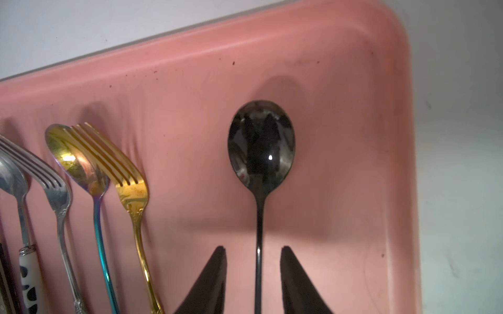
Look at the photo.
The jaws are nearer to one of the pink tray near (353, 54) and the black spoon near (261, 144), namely the black spoon.
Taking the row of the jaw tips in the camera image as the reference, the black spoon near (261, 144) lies above it.
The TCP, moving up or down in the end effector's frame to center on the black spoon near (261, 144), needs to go 2 in up.
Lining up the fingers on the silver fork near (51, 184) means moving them 7 in to the left and 0 in up.
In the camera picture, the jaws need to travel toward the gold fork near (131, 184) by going up.
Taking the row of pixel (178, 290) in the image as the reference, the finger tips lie above it.
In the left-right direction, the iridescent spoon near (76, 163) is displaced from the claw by 5 in to the left.
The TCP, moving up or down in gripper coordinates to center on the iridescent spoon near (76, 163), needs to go 1 in up.
